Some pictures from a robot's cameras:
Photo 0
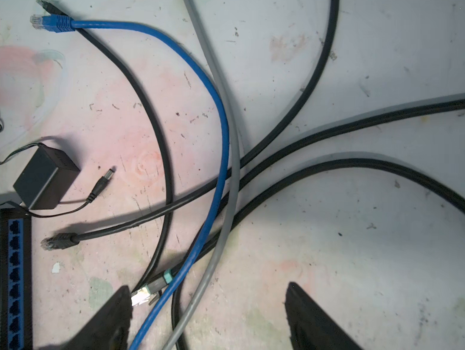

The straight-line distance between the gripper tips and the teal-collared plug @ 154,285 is 0.081 m.
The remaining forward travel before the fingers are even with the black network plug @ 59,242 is 0.086 m.
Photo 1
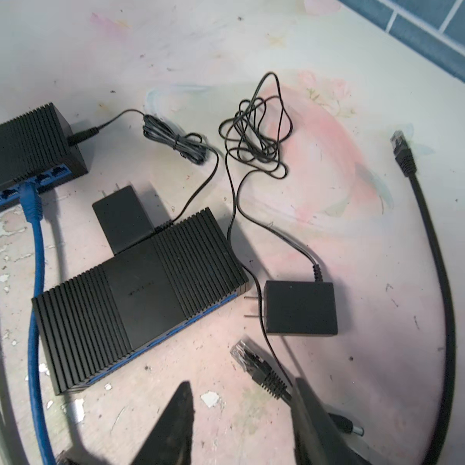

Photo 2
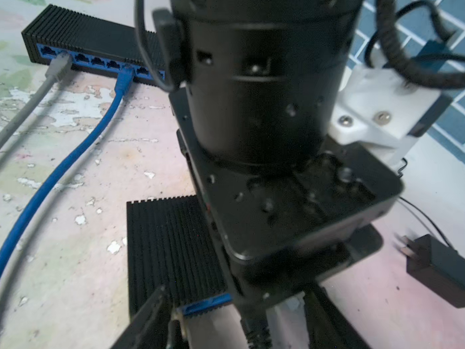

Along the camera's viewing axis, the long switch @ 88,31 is 0.241 m out.
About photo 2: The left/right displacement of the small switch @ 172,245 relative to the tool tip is 0.036 m left.
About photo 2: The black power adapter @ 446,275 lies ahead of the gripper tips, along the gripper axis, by 0.068 m.
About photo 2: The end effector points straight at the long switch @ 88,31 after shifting 0.152 m left and 0.100 m up.
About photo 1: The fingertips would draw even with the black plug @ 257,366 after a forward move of 0.065 m.
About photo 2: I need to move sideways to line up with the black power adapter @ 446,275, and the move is 0.181 m right.
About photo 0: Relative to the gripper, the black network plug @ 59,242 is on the left.
